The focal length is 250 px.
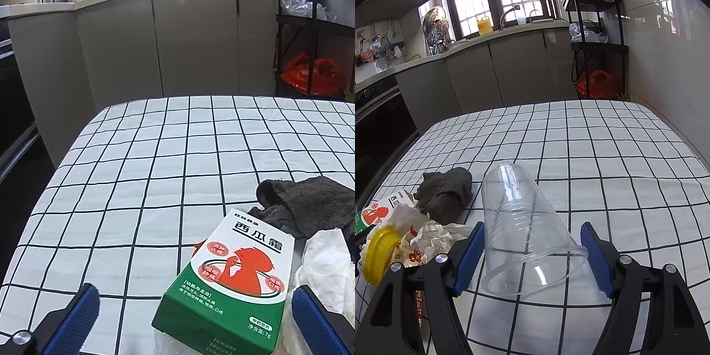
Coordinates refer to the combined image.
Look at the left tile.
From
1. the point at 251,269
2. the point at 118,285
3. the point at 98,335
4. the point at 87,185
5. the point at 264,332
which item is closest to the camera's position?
the point at 264,332

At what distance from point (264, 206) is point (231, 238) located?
0.254ft

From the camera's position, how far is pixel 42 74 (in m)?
0.73

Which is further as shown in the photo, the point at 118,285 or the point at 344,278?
the point at 118,285

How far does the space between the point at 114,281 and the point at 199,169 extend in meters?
0.16

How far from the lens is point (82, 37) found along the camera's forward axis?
0.99 metres

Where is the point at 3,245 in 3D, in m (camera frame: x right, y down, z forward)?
(-0.460, 0.154, 0.523)

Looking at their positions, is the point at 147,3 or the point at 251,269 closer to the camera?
the point at 251,269

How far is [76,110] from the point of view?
1007 millimetres

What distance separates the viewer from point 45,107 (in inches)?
30.20

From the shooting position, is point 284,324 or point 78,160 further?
point 78,160

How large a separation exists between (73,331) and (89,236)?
15.2 cm

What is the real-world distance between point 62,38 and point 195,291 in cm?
109.0

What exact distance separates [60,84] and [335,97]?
1.01m

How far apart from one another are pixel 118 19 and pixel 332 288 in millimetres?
1199

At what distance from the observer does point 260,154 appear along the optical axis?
0.967 ft

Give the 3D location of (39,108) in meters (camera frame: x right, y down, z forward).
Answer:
(-0.461, -0.247, 0.736)

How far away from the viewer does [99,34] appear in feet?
3.23

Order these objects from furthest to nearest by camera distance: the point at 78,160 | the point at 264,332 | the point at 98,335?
the point at 78,160
the point at 98,335
the point at 264,332

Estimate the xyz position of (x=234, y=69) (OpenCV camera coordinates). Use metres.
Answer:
(0.249, -0.506, 1.064)

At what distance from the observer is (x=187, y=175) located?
0.900 ft

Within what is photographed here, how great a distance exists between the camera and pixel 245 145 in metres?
0.32

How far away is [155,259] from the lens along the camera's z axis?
190 millimetres
